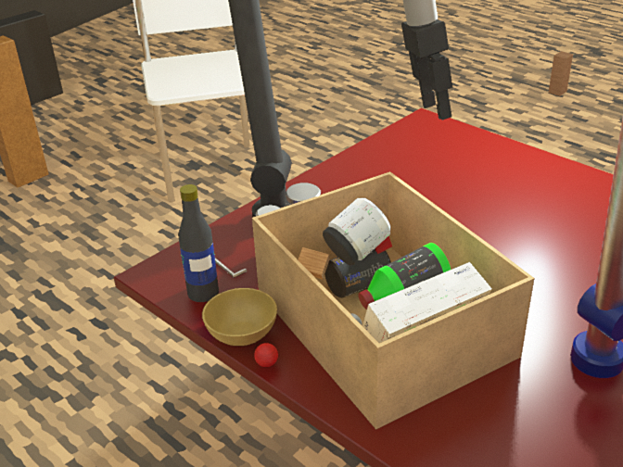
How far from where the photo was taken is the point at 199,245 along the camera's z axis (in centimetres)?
138.7

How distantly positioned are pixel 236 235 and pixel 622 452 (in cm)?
86.0

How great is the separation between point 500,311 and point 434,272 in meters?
0.121

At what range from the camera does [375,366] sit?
1.120 metres

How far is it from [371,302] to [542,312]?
14.56 inches

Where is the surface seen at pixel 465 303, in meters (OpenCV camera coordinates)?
(0.245, 0.111, 1.217)

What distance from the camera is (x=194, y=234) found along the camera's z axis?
1377 mm

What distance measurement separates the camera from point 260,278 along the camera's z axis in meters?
1.447

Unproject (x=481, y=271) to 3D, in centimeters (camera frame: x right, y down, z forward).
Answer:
(29.3, 6.5, 132.2)

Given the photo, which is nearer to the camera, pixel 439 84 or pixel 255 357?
pixel 255 357

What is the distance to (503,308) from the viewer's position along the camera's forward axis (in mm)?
1208

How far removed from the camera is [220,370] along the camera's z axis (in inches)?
93.34

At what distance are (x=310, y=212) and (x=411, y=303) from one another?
1.071 feet

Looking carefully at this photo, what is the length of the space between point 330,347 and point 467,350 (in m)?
0.219

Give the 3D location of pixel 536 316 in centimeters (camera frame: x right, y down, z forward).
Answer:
(40.9, 15.1, 139.2)

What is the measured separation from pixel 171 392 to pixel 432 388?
1.264 meters

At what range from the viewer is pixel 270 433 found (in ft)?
7.082

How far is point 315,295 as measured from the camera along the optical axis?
1234 millimetres

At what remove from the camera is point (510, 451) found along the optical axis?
114.4 cm
